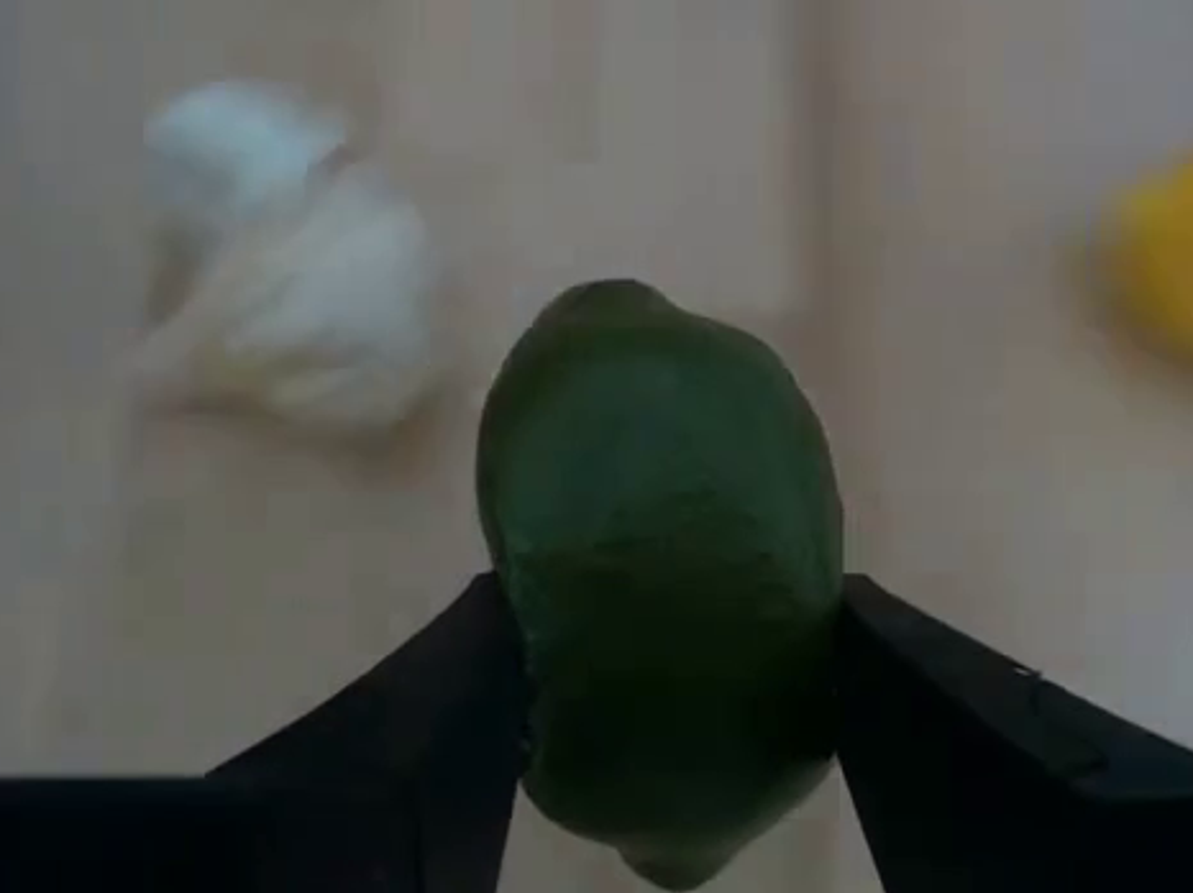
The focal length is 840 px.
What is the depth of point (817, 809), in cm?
16.3
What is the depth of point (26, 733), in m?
0.154
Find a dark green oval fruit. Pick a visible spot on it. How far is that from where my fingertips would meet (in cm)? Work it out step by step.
Where the fingertips would meet: at (684, 608), depth ≈ 10.9 cm
Dark green oval fruit: at (659, 495), depth ≈ 8.8 cm
Forward = object depth - fingertip depth = 8.8 - 10.9 = -2.1 cm
Right of the fingertips ≈ -0.5 cm
Down from the fingertips ≈ -1.5 cm
Distance = √(forward² + right² + down²) = √((-2.1)² + (-0.5)² + (-1.5)²) = 2.6 cm
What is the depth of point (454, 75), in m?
0.190
